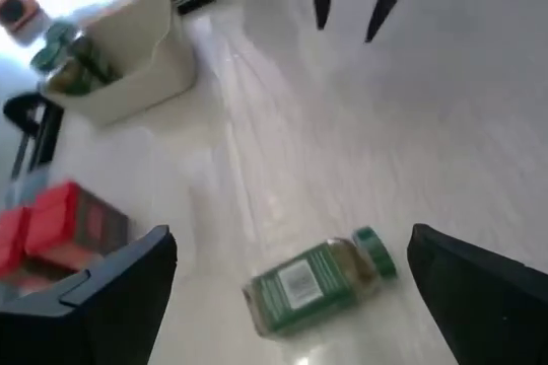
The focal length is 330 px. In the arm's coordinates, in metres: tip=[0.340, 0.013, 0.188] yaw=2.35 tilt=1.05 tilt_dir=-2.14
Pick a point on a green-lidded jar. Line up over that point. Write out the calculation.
Green-lidded jar: at (323, 282)
Spot straight below the gripper: (361, 348)
Gap right in the picture ≈ -0.013 m
Gap up in the picture ≈ 0.034 m
Picture right, in the arm's axes = (cos(yaw), sin(yaw)) = (cos(2.35), sin(2.35)) = (-0.703, 0.711)
Picture up, in the arm's axes = (-sin(yaw), cos(yaw)) = (-0.711, -0.703)
Move = gap right * picture right + gap up * picture up = -0.013 * (-0.703, 0.711) + 0.034 * (-0.711, -0.703) = (-0.015, -0.033) m
Goal = tip + move = (0.340, 0.013) + (-0.015, -0.033) = (0.325, -0.020) m
Length of the move = sqrt((-0.015)^2 + (-0.033)^2) = 0.036 m
Lined up before moving (within 0.02 m)? 0.036 >= 0.02, so no
